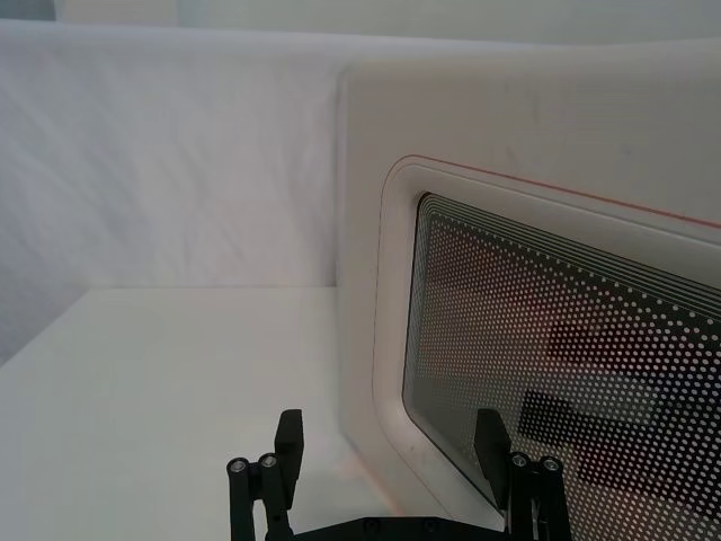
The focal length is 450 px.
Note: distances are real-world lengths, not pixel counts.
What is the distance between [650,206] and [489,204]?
5.9 cm

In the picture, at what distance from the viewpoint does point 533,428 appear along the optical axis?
0.580ft

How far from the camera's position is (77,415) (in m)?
0.343

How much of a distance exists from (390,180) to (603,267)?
11.0cm

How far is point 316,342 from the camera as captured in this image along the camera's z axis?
0.456 metres

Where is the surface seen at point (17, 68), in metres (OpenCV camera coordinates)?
(-0.343, -0.200, 0.437)

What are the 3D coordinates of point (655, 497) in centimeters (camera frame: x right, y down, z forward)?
(9.1, 7.1, 13.9)

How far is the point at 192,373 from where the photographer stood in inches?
15.70

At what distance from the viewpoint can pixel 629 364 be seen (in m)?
0.140

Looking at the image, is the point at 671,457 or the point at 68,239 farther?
the point at 68,239

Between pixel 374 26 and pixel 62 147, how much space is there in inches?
15.60

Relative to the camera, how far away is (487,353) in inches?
7.58

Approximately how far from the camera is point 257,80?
0.469 meters

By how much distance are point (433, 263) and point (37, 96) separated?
0.467 meters

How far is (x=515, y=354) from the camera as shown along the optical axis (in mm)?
179

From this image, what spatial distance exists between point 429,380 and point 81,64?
46.3 centimetres

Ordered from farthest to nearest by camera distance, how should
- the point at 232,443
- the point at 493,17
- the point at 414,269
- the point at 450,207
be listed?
the point at 493,17
the point at 232,443
the point at 414,269
the point at 450,207

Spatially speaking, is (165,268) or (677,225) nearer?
(677,225)

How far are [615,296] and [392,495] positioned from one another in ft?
0.671

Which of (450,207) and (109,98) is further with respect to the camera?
(109,98)

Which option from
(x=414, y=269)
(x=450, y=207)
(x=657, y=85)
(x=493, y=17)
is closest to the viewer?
(x=657, y=85)

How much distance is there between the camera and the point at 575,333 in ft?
0.506

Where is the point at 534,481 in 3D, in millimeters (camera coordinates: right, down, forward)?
(56, 70, 147)
